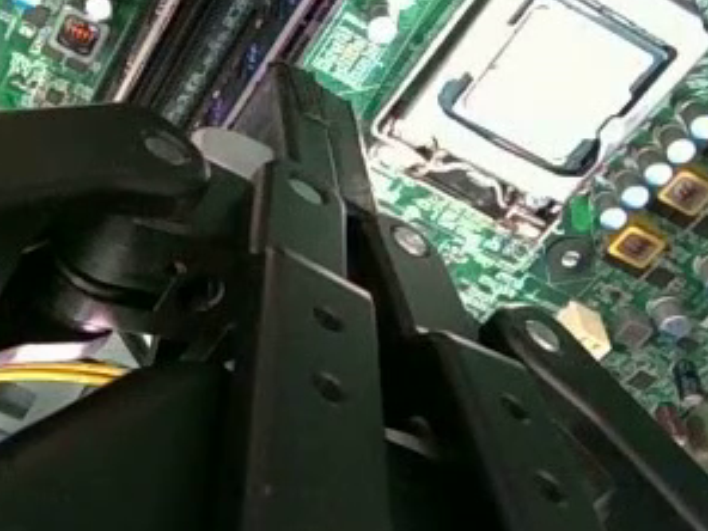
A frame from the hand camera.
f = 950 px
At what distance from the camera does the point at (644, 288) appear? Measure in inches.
Close to 10.1in.
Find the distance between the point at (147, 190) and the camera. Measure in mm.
Roughly 107mm from the viewpoint.
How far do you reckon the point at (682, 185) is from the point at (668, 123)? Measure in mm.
Estimated: 15mm.
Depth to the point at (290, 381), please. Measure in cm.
Close to 8.4cm.
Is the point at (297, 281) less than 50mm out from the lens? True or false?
false
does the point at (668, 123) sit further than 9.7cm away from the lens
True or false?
true
